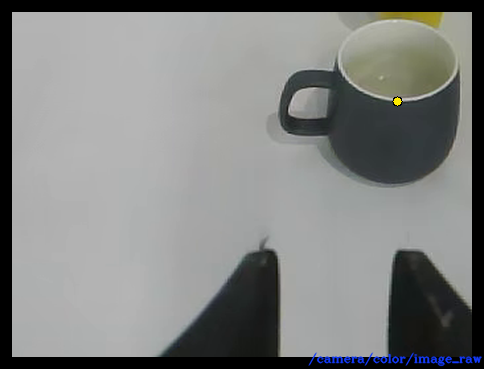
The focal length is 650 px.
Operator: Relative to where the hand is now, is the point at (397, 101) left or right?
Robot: right
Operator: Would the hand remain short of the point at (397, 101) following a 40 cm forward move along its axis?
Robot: nope
